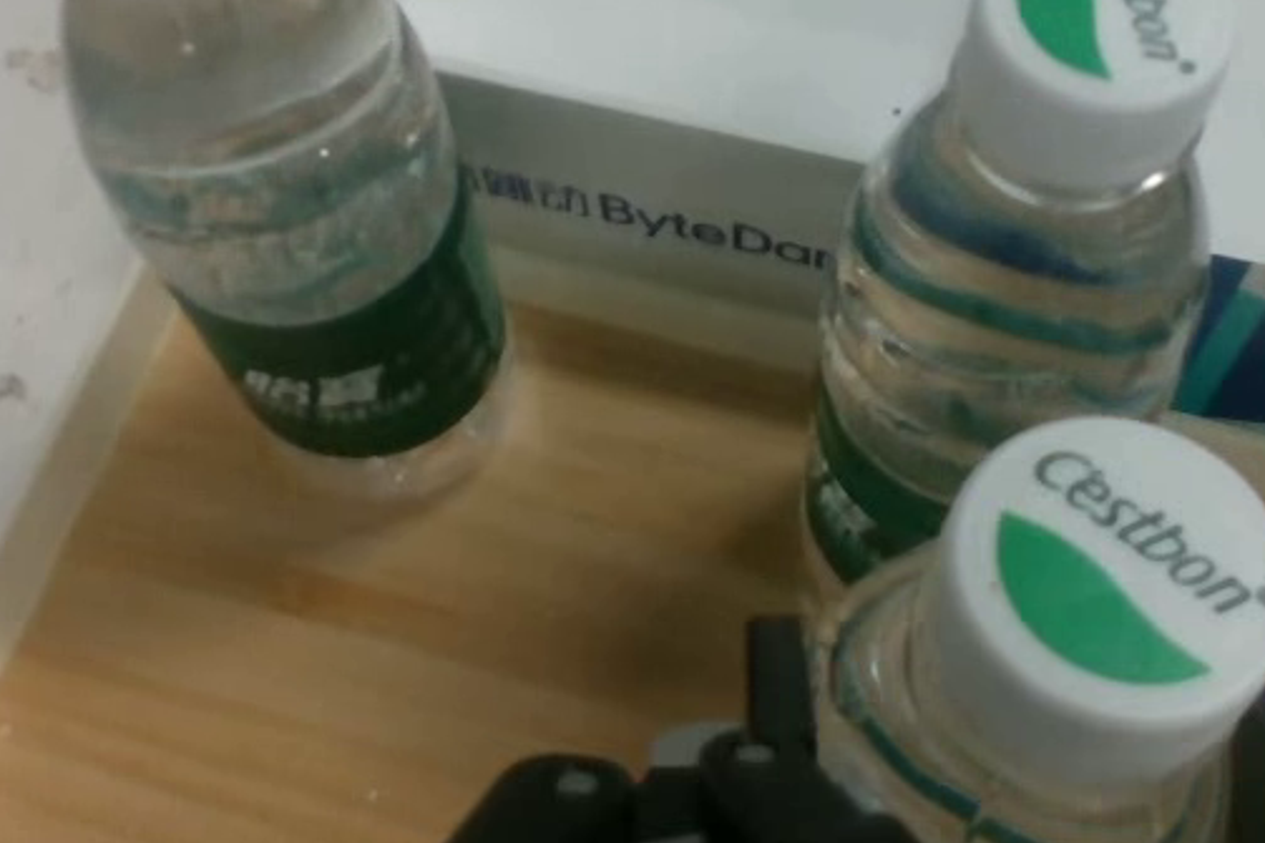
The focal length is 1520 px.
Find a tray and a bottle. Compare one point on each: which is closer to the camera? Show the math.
Tray: at (267, 685), depth ~ 34.4 cm
Bottle: at (262, 117), depth ~ 23.0 cm
Depths: 23.0 < 34.4
Answer: bottle
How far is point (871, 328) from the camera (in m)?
0.237
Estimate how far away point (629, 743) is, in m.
0.336
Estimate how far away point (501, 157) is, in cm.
34.1
